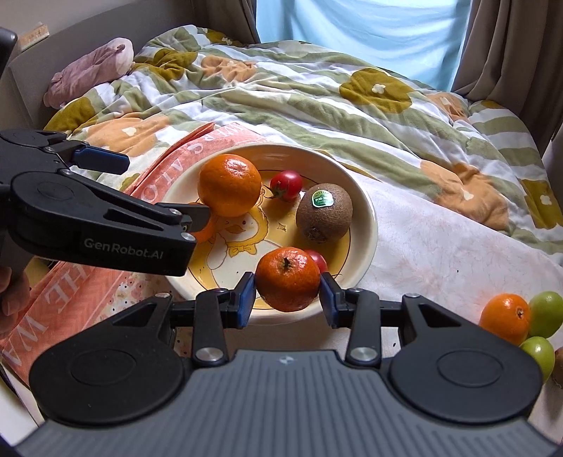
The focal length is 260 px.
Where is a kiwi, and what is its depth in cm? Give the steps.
Pixel: (323, 216)
Edges: (299, 204), (350, 221)
Apparent size = sqrt((350 - 299)^2 + (221 - 204)^2) = 54 px
Real size ≈ 4.8 cm
Depth = focal length * real size / apparent size = 260 * 4.8 / 54 = 23.1 cm
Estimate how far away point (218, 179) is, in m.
0.23
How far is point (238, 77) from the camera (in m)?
0.86
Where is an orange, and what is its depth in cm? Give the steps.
Pixel: (229, 184)
Edges: (224, 216), (234, 154)
Apparent size = sqrt((234 - 224)^2 + (216 - 154)^2) = 63 px
Real size ≈ 5.9 cm
Depth = focal length * real size / apparent size = 260 * 5.9 / 63 = 24.3 cm
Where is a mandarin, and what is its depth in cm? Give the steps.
Pixel: (288, 275)
Edges: (255, 279), (320, 279)
Apparent size = 320 - 255 = 65 px
Real size ≈ 3.4 cm
Depth = focal length * real size / apparent size = 260 * 3.4 / 65 = 13.6 cm
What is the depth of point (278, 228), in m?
0.25
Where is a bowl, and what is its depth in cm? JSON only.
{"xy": [241, 240], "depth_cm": 24.4}
